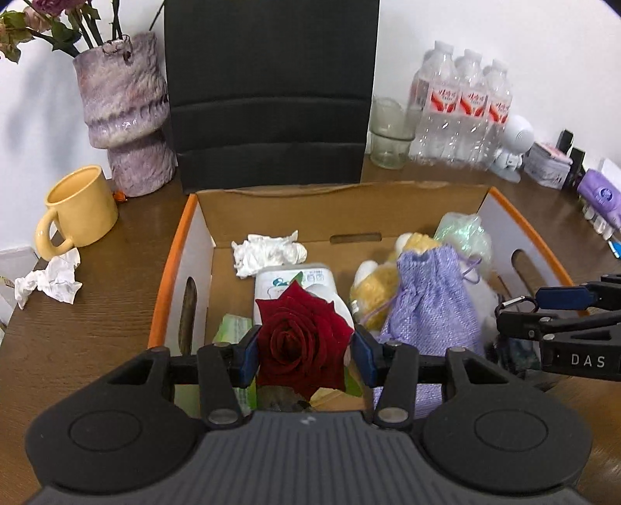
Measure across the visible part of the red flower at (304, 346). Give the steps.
True size ~ 5.2 cm
Edge pixels: (304, 290), (304, 397)
Size in the image = 397 - 290 = 107 px
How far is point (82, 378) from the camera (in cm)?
18.4
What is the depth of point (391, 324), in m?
0.179
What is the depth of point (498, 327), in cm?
18.7
